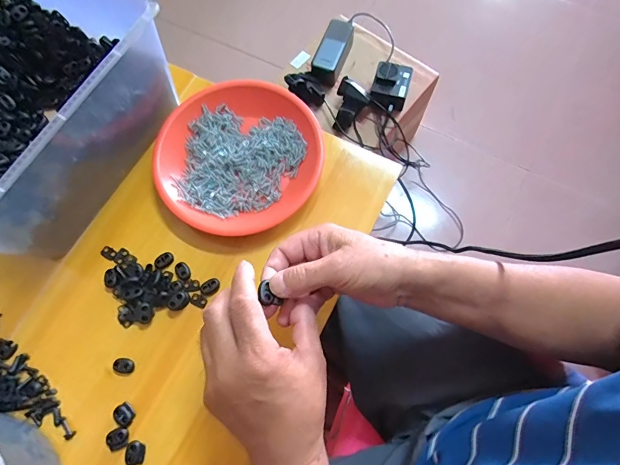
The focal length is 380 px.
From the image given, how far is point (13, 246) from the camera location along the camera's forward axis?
1.222ft

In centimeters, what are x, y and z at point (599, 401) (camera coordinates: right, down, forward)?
(19.2, 11.2, 25.2)

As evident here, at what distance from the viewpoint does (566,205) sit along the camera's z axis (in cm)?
100.1

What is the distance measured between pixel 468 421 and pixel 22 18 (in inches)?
27.73

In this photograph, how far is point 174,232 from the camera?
1.446ft

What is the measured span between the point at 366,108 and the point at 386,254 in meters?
0.55

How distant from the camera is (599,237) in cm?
97.4

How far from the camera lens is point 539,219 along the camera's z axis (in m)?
1.02

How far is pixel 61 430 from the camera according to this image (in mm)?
381

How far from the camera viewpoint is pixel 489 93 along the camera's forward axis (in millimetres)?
1432

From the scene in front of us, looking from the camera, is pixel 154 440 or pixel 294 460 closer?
pixel 294 460

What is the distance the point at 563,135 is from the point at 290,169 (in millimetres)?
1373

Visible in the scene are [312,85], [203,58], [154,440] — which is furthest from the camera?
[203,58]

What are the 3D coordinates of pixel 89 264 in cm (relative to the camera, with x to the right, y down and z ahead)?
(-25.2, 3.7, 43.4)

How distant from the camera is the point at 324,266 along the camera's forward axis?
0.995 feet

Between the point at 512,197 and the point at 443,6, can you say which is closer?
the point at 512,197

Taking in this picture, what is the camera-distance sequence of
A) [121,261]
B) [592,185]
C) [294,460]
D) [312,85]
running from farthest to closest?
[592,185] → [312,85] → [121,261] → [294,460]

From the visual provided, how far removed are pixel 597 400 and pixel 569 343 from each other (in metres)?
0.10

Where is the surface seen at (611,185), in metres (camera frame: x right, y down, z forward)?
(0.769, -0.119, 0.968)

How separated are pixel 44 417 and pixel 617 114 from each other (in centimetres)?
169.9

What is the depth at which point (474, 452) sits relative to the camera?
32.7 cm

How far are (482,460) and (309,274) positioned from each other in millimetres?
212

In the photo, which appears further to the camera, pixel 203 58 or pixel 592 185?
pixel 203 58
